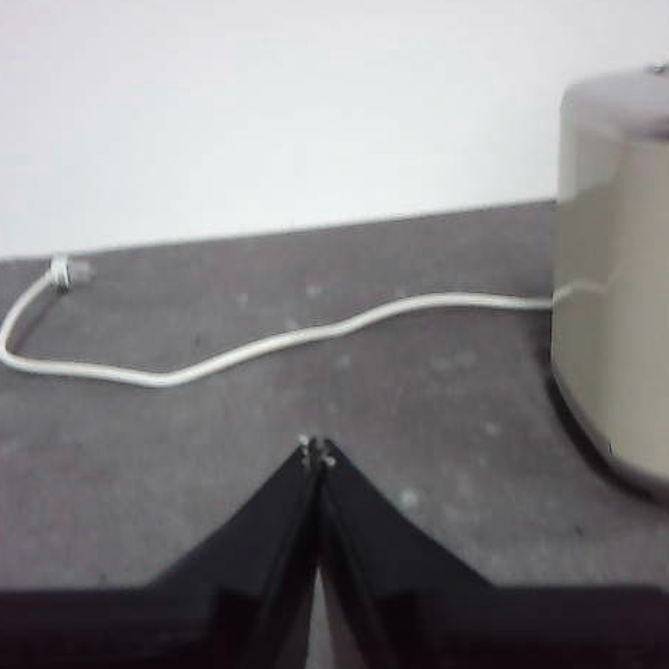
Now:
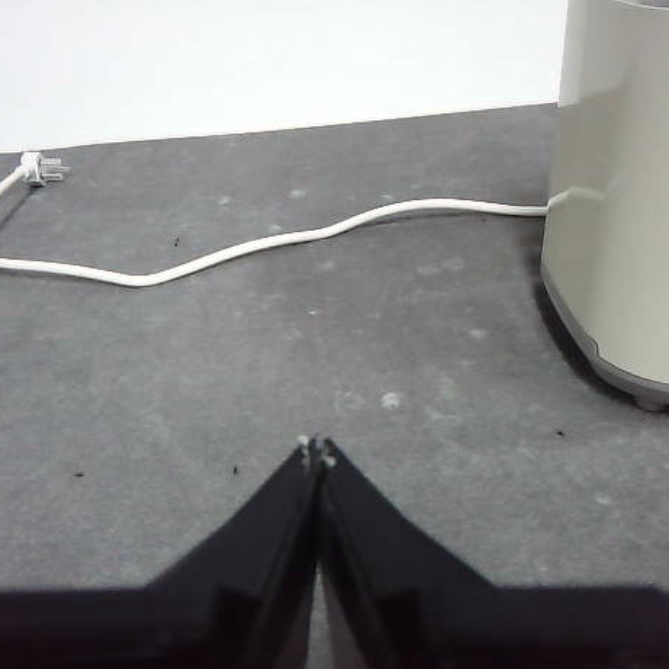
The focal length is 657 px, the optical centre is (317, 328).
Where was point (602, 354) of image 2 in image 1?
[615, 449]
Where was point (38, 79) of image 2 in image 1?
[69, 189]
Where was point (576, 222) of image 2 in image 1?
[581, 322]
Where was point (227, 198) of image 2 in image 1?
[246, 296]
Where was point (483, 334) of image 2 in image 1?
[498, 429]
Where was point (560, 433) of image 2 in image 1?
[579, 532]
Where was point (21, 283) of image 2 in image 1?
[49, 385]
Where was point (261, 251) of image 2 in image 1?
[280, 350]
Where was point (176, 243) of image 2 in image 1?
[197, 342]
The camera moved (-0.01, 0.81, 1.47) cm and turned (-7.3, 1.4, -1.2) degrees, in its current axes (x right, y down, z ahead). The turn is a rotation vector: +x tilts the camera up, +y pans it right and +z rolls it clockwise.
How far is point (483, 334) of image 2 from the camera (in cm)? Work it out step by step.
Match in image 1: (498, 429)
Lens distortion: small
Corrected for the turn = (498, 429) rotated by (7.3, -1.4, 1.2) degrees = (478, 348)
Shift in y = 348 - 334 = 14 px
Pixels from centre = 348 - 328 = 20 px
Depth = (focal length * move down - pixels from centre * move ahead) / shift = (657 * 0.81 - 20 * 1.47) / 14 = (532.17 - 29.4) / 14 = 502.77 / 14 = 35.9 cm
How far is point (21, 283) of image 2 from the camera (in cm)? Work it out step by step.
Match in image 1: (49, 385)
Lens distortion: small
Corrected for the turn = (49, 385) rotated by (7.3, -1.4, 1.2) degrees = (30, 295)
Shift in y = 295 - 283 = 12 px
Pixels from centre = 295 - 328 = -33 px
Depth = (focal length * move down - pixels from centre * move ahead) / shift = (657 * 0.81 - (-33) * 1.47) / 12 = (532.17 - (-48.51)) / 12 = 580.68 / 12 = 48.4 cm
